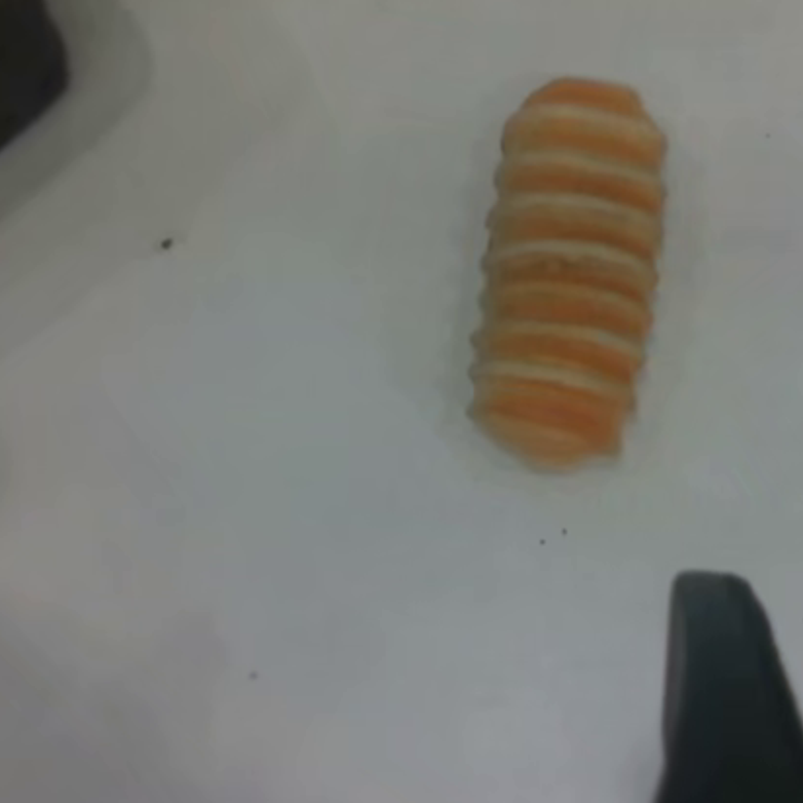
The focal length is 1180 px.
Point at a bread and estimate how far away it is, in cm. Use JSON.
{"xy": [575, 217], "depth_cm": 42.0}
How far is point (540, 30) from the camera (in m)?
0.496
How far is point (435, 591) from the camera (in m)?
0.423
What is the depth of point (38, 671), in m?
0.426
